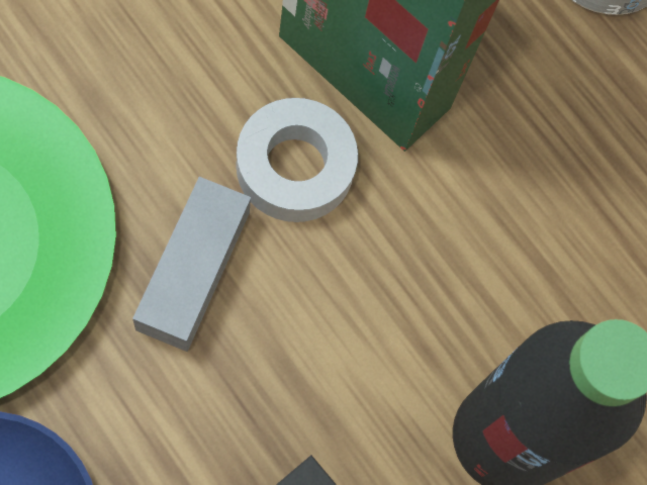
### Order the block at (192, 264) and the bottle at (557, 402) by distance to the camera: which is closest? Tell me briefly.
the bottle

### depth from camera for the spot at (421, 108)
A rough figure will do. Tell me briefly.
Looks like 59 cm.

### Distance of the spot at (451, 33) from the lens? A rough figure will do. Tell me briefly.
I'd say 52 cm.

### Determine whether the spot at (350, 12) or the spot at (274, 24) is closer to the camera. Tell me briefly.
It's the spot at (350, 12).

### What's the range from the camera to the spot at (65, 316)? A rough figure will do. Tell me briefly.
That's 58 cm.

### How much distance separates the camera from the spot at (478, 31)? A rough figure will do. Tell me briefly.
Somewhere near 56 cm.

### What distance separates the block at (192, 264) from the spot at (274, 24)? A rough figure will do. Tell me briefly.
About 16 cm.

